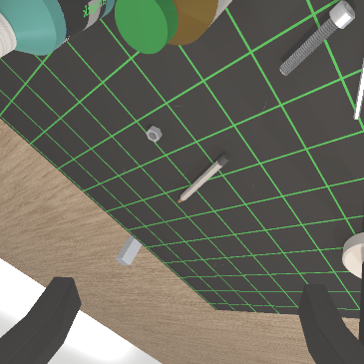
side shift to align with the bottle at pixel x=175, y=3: Left: 1.2 centimetres.
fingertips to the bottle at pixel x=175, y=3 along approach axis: 9.7 centimetres.
